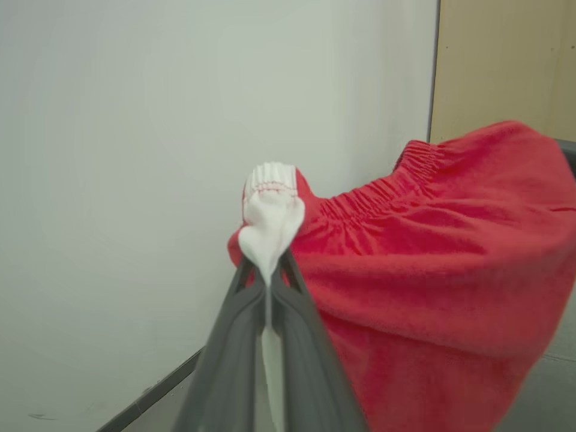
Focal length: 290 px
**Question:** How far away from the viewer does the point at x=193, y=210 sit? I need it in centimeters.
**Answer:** Depth: 74.5 cm.

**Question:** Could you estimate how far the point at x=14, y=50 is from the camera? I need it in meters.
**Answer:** Around 0.441 m.

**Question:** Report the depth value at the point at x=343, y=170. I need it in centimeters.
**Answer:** 123.2 cm or so.

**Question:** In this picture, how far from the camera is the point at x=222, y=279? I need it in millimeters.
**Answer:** It's roughly 853 mm from the lens.

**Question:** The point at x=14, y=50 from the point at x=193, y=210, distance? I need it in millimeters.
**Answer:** My estimate is 451 mm.

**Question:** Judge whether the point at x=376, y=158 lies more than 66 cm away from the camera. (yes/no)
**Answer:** yes

